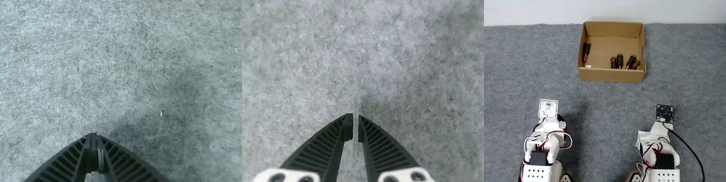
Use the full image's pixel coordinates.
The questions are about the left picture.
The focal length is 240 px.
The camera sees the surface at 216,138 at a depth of 0.17 m.
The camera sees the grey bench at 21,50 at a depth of 0.20 m.
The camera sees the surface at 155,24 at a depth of 0.21 m.
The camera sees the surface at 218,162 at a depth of 0.16 m.
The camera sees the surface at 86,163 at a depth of 0.11 m.
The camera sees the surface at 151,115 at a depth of 0.17 m.
